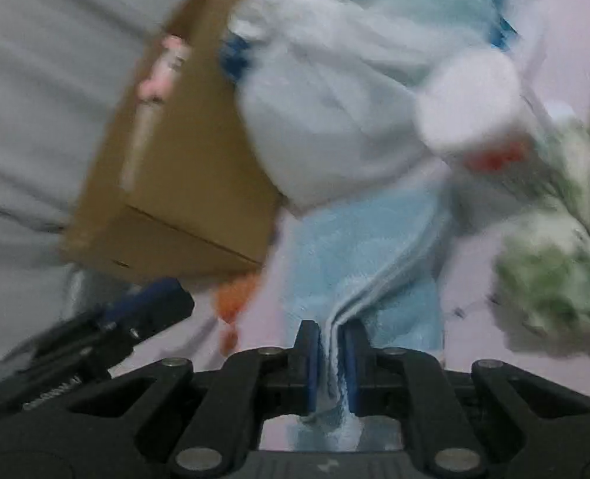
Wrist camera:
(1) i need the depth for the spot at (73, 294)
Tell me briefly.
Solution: 52.7 inches.
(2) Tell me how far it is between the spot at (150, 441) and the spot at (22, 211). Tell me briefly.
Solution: Roughly 57.8 inches in a straight line.
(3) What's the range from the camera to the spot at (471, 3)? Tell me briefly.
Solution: Looks like 7.8 inches.
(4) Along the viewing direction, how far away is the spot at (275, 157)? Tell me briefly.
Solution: Estimated at 11.1 inches.
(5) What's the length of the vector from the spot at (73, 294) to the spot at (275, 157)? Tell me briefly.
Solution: 51.5 inches
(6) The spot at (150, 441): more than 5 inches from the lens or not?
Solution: No.
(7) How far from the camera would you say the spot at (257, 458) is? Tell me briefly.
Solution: Somewhere near 2.3 inches.
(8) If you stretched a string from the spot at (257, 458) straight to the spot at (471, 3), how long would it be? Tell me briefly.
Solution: Somewhere around 9.2 inches.
